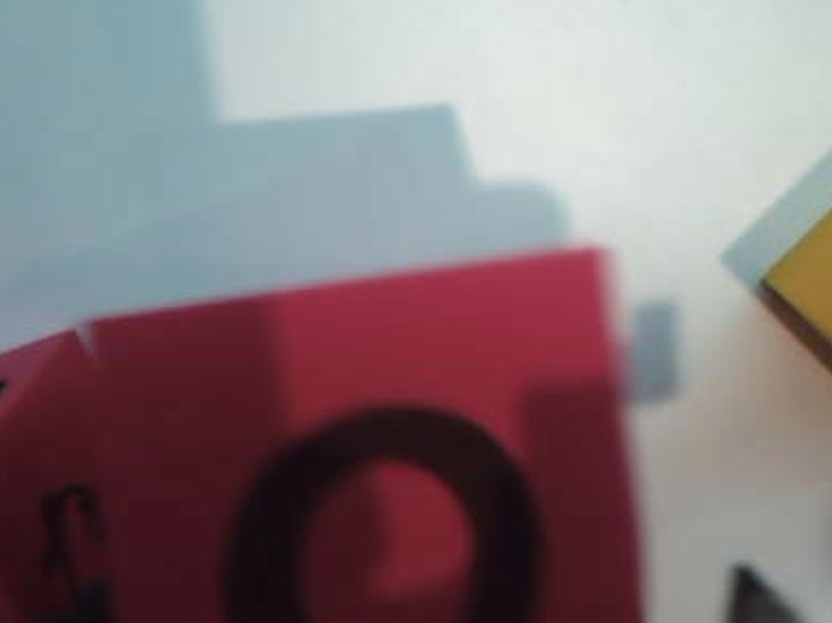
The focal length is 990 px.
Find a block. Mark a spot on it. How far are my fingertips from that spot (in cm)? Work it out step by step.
Where the fingertips would meet: pixel (433, 601), depth ≈ 9.5 cm
Block: pixel (364, 480), depth ≈ 9.3 cm
Forward = object depth - fingertip depth = 9.3 - 9.5 = -0.2 cm
Right of the fingertips ≈ -0.6 cm
Down from the fingertips ≈ -1.2 cm
Straight-line distance = √(forward² + right² + down²) = √((-0.2)² + (-0.6)² + (-1.2)²) = 1.4 cm
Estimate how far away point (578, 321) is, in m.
0.099
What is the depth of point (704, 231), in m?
0.170
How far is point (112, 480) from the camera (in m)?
0.091
